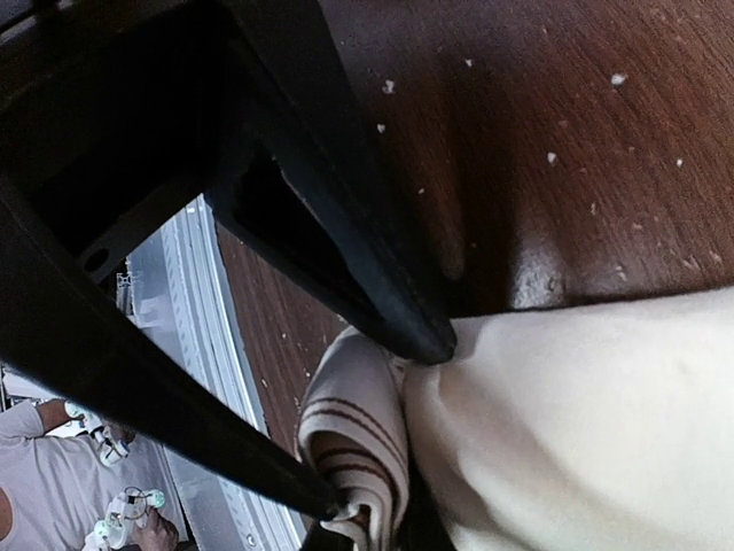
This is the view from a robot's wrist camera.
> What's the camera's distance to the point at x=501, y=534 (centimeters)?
7
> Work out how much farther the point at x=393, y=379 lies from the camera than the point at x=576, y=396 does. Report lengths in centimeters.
3
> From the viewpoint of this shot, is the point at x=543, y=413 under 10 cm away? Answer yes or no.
yes
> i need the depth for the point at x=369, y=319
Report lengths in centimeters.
8
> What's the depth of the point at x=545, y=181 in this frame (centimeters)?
7
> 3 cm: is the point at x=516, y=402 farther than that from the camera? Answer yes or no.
yes
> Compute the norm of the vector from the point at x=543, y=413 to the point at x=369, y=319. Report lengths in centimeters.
4
